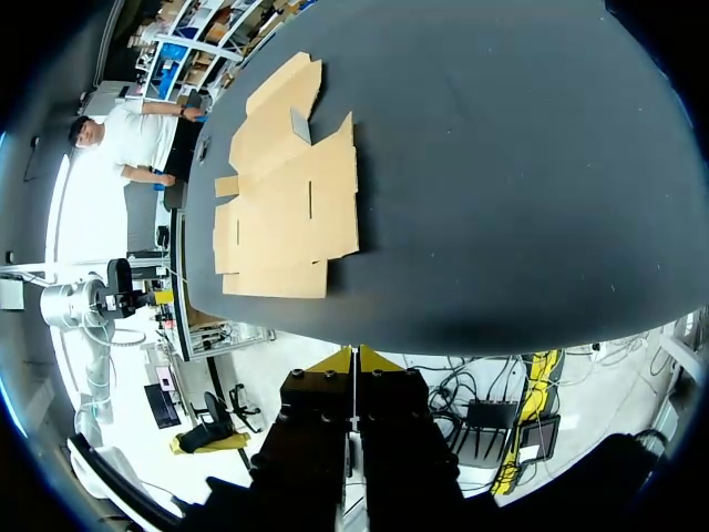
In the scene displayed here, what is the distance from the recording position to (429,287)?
17.1cm

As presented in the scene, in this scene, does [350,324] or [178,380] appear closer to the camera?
[350,324]

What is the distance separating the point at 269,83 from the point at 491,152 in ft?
1.326

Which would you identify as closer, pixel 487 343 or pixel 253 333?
pixel 487 343

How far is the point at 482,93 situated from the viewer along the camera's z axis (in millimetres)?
130

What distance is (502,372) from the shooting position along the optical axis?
2.173 ft

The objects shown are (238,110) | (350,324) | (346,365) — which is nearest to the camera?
(346,365)

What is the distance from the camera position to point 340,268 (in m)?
0.224

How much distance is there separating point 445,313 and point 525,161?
5.04 inches

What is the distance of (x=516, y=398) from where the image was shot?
2.012 ft

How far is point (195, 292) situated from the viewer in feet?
1.922

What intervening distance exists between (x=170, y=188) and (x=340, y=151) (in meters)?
1.794

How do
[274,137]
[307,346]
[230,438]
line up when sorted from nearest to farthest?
1. [274,137]
2. [307,346]
3. [230,438]

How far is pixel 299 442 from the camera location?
0.053 m

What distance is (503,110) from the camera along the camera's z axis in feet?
0.403

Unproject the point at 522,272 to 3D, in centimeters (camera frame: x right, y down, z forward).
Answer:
(11.1, 0.4, 12.8)

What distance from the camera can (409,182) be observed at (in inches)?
6.98

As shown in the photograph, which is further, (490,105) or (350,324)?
(350,324)

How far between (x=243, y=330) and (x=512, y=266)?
1751 mm

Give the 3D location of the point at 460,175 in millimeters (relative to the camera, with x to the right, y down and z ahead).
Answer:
(76, -67, 152)

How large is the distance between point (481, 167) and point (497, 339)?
0.407 feet

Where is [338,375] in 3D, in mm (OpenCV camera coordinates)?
(-7, 41, 81)

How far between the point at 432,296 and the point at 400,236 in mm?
54
